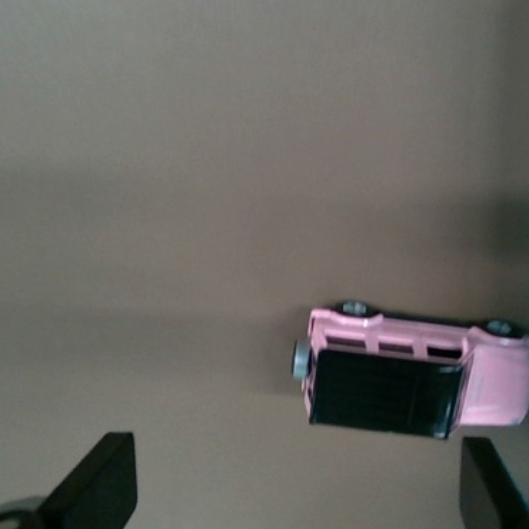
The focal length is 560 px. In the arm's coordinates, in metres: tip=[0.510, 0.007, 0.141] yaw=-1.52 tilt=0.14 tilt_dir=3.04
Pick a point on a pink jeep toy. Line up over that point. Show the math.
Pink jeep toy: at (421, 385)
Spot straight below the gripper: (322, 290)
Offset right in the image: about 0.048 m
Offset up in the image: about -0.033 m
Image right, in the arm's axes = (cos(yaw), sin(yaw)) = (cos(-1.52), sin(-1.52)) = (0.051, -0.999)
Image up, in the arm's axes = (-sin(yaw), cos(yaw)) = (0.999, 0.051)
Move = offset right * image right + offset up * image up = 0.048 * (0.051, -0.999) + (-0.033) * (0.999, 0.051) = (-0.031, -0.050) m
Goal = tip + move = (0.510, 0.007) + (-0.031, -0.050) = (0.479, -0.043) m
Distance to move = sqrt((-0.031)^2 + (-0.050)^2) = 0.059 m
Lined up before moving (within 0.02 m)? 0.059 >= 0.02, so no
